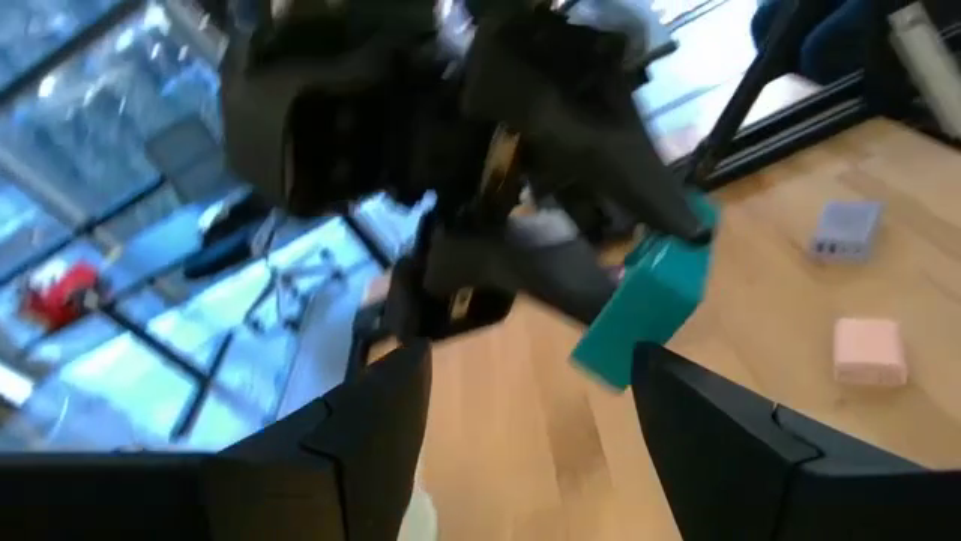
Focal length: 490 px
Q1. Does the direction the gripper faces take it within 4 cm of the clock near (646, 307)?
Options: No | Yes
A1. Yes

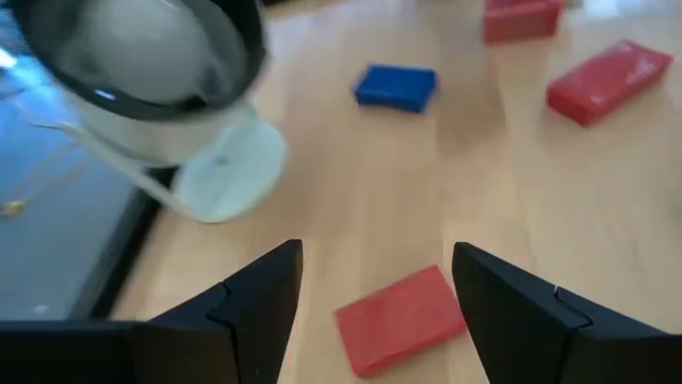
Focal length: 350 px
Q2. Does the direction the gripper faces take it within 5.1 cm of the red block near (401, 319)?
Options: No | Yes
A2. No

